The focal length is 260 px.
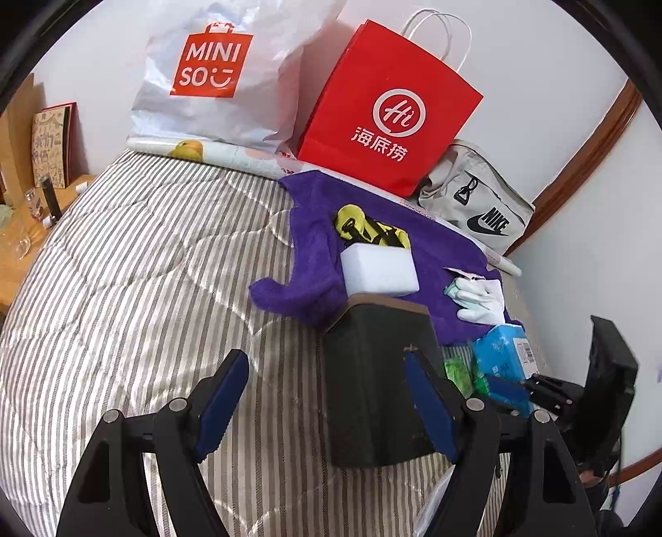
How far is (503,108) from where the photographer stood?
359 millimetres

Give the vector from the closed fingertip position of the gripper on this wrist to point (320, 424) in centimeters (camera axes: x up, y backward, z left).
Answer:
(-7.0, -4.6, 0.4)

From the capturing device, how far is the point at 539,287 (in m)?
0.59

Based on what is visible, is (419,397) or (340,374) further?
(340,374)

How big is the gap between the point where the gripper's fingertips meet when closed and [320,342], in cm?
9.1

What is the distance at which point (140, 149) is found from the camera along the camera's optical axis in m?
0.24

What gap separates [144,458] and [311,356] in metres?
0.16

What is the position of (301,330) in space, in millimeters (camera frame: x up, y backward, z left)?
(-36, -219, 22)

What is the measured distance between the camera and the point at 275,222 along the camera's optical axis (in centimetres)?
28.4

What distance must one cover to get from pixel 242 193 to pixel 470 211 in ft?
1.40

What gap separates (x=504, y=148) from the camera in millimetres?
449

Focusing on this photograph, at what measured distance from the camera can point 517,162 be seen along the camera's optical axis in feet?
1.56

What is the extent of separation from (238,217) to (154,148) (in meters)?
0.18

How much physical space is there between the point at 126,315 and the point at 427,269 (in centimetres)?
37.2

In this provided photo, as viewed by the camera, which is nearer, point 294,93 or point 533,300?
point 294,93

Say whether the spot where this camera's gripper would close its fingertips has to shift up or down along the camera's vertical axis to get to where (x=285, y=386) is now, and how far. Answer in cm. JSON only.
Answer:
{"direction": "down", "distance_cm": 4.1}

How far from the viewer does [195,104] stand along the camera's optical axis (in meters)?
0.22

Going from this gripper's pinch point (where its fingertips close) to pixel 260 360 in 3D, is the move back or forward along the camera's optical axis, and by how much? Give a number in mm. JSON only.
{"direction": "forward", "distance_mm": 57}

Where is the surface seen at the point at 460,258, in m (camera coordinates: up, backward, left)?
(0.055, -0.422, -0.247)

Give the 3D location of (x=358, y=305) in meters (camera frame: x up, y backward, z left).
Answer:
(-0.012, -0.179, -0.023)

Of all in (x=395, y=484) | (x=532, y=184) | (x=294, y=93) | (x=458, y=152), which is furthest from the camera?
(x=532, y=184)

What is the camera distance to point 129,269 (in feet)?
0.57

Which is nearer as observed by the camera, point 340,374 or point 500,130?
point 340,374

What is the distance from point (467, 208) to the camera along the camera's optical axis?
1.437 feet

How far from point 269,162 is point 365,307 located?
9.61 inches

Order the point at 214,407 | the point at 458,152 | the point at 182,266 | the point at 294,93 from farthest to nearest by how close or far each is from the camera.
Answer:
1. the point at 458,152
2. the point at 294,93
3. the point at 182,266
4. the point at 214,407

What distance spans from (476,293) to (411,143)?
26.3cm
